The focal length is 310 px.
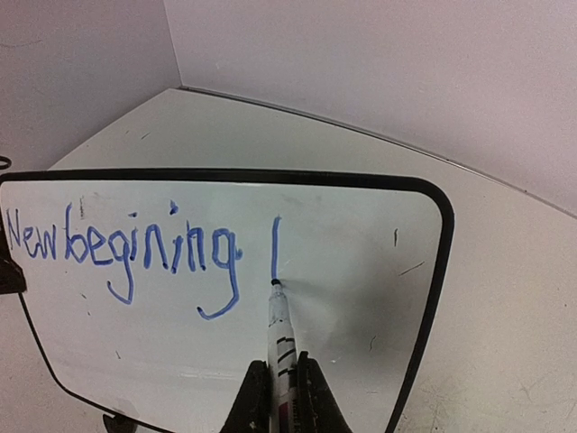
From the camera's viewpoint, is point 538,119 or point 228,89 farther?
point 228,89

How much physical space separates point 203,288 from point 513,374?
31.1cm

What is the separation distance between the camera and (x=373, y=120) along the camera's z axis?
0.54 m

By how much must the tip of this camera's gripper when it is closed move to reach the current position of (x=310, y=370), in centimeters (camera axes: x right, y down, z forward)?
(0.6, -0.8, -1.3)

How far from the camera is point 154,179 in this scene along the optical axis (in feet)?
0.50

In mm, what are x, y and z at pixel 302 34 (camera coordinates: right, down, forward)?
(37, -334, 503)

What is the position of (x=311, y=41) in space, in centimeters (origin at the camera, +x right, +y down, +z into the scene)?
(5.3, -31.9, 50.1)

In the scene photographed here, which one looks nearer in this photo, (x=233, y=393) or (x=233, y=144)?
(x=233, y=393)

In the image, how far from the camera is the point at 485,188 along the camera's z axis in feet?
1.34

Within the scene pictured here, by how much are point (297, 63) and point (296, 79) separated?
3.7 centimetres

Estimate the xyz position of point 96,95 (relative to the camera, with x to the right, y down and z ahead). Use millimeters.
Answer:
(-426, -281, 592)

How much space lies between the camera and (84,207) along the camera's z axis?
0.537 ft

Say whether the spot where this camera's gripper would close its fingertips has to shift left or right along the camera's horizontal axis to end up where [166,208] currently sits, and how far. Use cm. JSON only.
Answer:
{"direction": "left", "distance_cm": 6.3}

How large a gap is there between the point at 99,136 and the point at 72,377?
21.90 inches

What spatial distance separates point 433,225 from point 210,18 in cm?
67.8

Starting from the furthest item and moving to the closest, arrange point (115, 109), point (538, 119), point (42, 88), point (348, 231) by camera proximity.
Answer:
point (115, 109)
point (42, 88)
point (538, 119)
point (348, 231)

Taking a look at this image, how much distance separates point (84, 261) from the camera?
0.17 meters

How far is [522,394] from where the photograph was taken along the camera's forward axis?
211mm

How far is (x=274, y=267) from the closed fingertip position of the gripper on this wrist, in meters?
0.06

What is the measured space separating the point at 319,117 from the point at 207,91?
0.33 meters

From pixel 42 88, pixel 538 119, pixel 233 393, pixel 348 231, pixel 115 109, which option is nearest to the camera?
pixel 348 231

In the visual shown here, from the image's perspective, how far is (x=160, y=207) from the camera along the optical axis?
0.16 meters

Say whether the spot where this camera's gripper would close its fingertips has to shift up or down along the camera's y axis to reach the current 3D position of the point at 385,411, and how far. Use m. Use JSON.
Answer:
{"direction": "down", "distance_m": 0.071}

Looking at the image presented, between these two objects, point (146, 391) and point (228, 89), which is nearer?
point (146, 391)

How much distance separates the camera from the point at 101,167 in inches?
20.29

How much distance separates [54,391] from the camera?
241mm

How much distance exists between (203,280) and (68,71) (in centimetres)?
64.0
